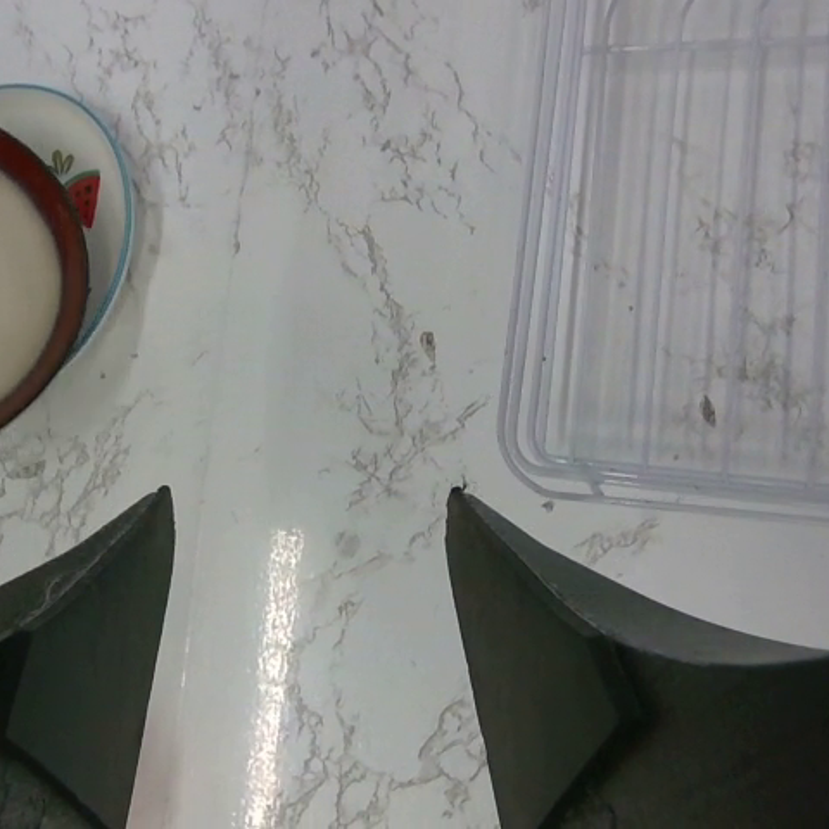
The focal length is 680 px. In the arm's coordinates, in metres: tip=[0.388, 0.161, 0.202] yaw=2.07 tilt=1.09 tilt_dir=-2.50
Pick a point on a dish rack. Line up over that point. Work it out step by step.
Dish rack: at (691, 349)
Spot straight below the gripper: (421, 535)
Error right in the picture ≈ 0.125 m
Error up in the picture ≈ 0.080 m
Picture right, in the arm's axes = (cos(yaw), sin(yaw)) = (cos(2.07), sin(2.07)) = (-0.479, 0.878)
Picture up, in the arm's axes = (-sin(yaw), cos(yaw)) = (-0.878, -0.479)
Move = error right · picture right + error up · picture up = 0.125 · (-0.479, 0.878) + 0.080 · (-0.878, -0.479) = (-0.130, 0.071) m
New position = tip + move = (0.388, 0.161) + (-0.130, 0.071) = (0.258, 0.232) m
Length of the move = √((-0.130)² + 0.071²) = 0.148 m
Already lined up (within 0.02 m)? 0.148 ≥ 0.02, so no
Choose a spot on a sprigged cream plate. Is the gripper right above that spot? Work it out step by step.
Sprigged cream plate: at (47, 120)
Spot straight below the gripper: (421, 535)
Error right in the picture ≈ -0.218 m
Error up in the picture ≈ 0.258 m
Picture right, in the arm's axes = (cos(yaw), sin(yaw)) = (cos(2.07), sin(2.07)) = (-0.479, 0.878)
Picture up, in the arm's axes = (-sin(yaw), cos(yaw)) = (-0.878, -0.479)
Move = error right · picture right + error up · picture up = -0.218 · (-0.479, 0.878) + 0.258 · (-0.878, -0.479) = (-0.122, -0.315) m
New position = tip + move = (0.388, 0.161) + (-0.122, -0.315) = (0.266, -0.154) m
Length of the move = √((-0.122)² + (-0.315)²) = 0.338 m
Lined up (within 0.02 m)? 0.338 ≥ 0.02, so no
